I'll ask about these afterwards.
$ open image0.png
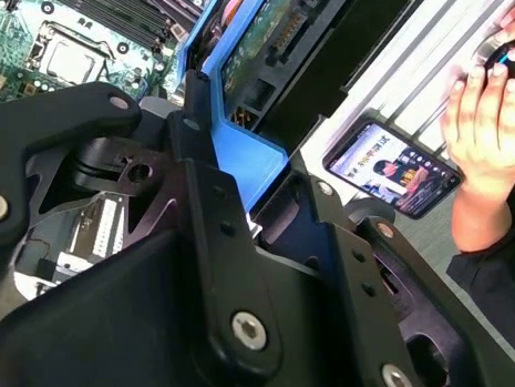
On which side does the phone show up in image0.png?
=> Right
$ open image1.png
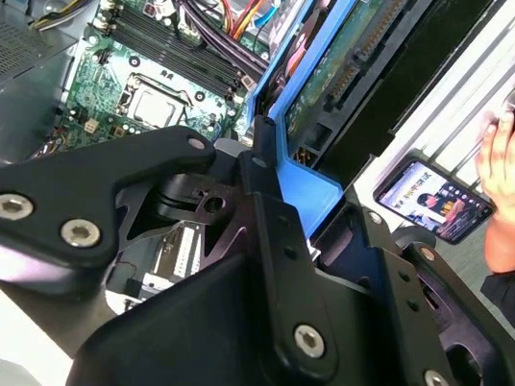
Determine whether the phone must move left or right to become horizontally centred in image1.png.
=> Left
